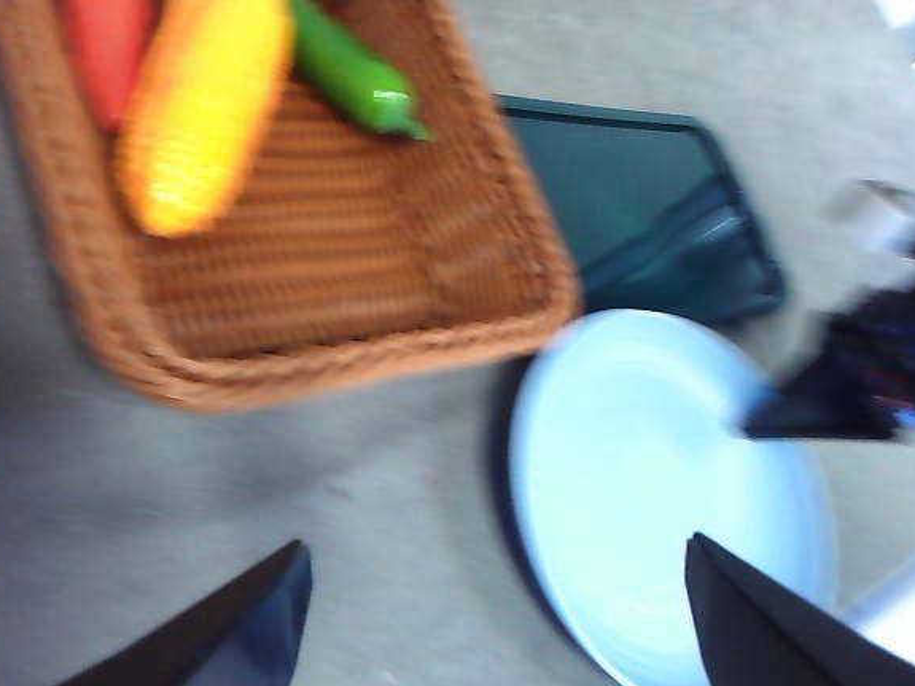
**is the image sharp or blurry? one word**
Blurry

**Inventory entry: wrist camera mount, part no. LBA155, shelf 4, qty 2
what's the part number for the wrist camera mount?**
LBA155

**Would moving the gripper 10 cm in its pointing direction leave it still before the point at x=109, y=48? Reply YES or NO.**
YES

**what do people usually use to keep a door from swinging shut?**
a doorstop

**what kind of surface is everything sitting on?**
a plain grey surface

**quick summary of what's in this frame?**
A brown woven basket holding corn and other red and green produce sits by a dark tray and a pale blue plate, with dark gripper fingers at the edge.

